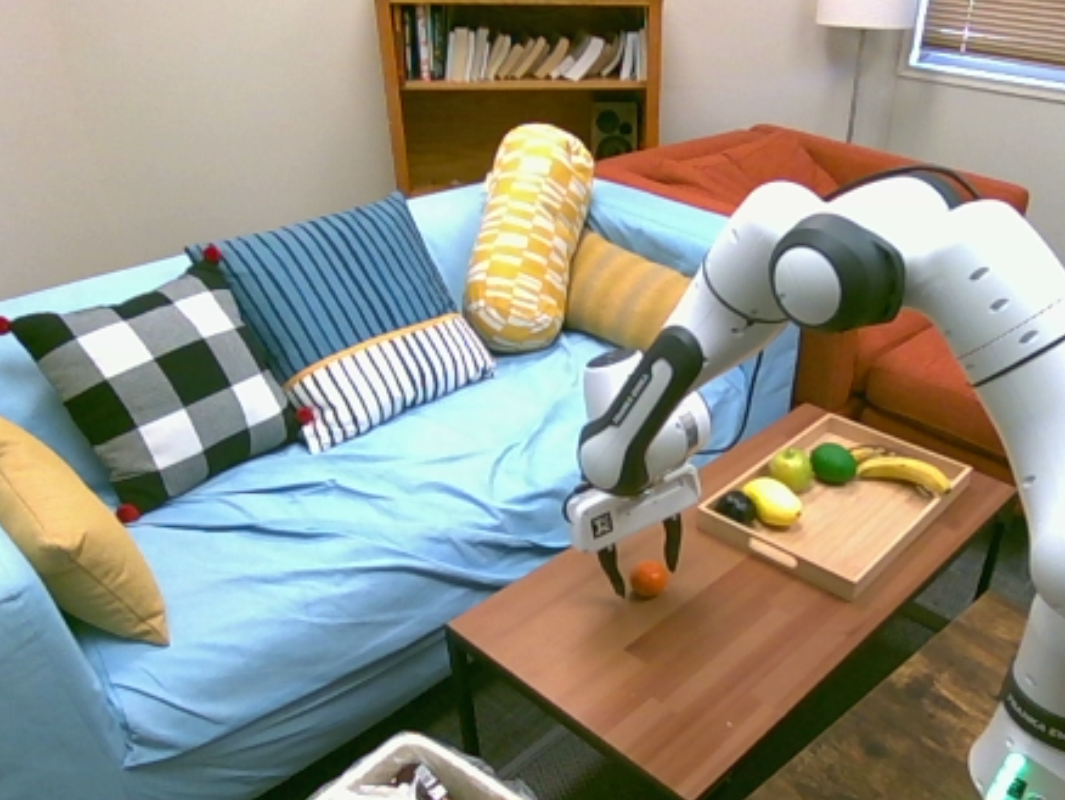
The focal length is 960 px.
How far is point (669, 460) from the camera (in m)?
1.152
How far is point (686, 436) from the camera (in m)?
1.162
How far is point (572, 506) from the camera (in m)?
1.273
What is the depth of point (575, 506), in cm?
127.4
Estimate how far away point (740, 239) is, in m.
0.942
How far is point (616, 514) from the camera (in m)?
1.301
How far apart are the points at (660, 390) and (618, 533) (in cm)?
32.3
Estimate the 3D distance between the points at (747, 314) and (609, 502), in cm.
39.2
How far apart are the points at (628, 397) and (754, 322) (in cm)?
17.0
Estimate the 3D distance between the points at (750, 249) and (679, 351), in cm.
12.9
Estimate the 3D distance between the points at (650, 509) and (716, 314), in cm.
39.9
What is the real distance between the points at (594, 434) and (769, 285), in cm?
28.4
